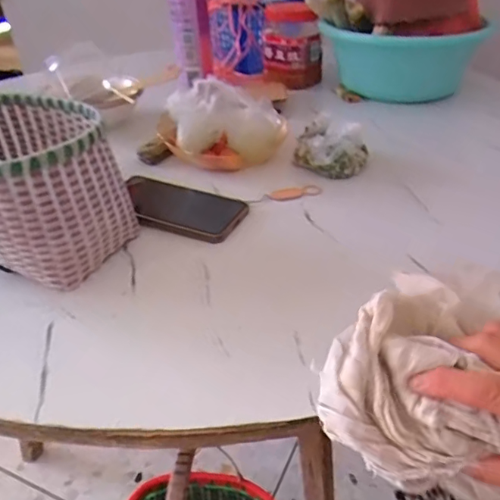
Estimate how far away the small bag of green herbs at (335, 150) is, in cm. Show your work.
Edge pixels: (293, 153), (369, 153)
Real size: about 9.7 cm
Size in the image = 369 - 293 = 76 px
Focal length: about 490 px
Distance from the camera = focal length * real size / size in the image = 490 * 9.7 / 76 = 62.5 cm
